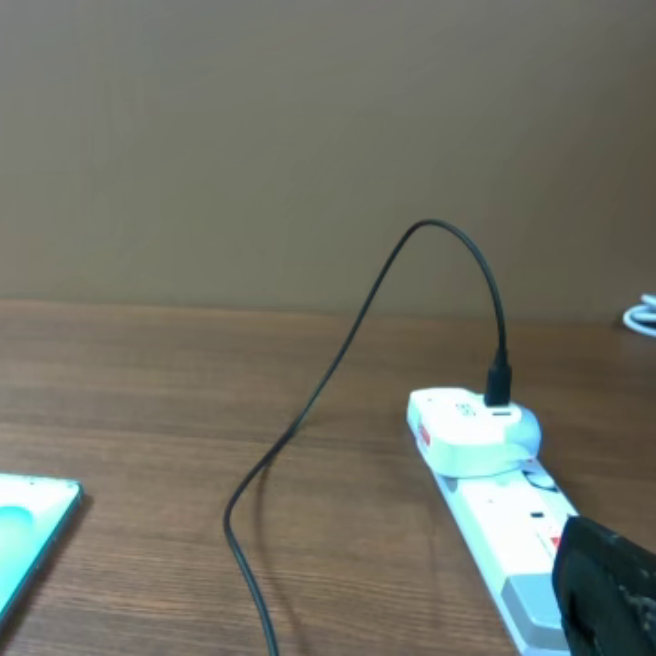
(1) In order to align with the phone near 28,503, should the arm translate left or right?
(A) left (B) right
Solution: A
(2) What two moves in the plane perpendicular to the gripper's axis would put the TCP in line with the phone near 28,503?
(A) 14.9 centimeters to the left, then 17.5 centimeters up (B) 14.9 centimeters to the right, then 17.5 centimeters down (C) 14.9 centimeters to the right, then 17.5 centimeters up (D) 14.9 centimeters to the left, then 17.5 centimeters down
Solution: D
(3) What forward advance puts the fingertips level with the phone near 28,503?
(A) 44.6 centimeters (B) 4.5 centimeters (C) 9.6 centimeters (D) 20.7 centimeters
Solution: D
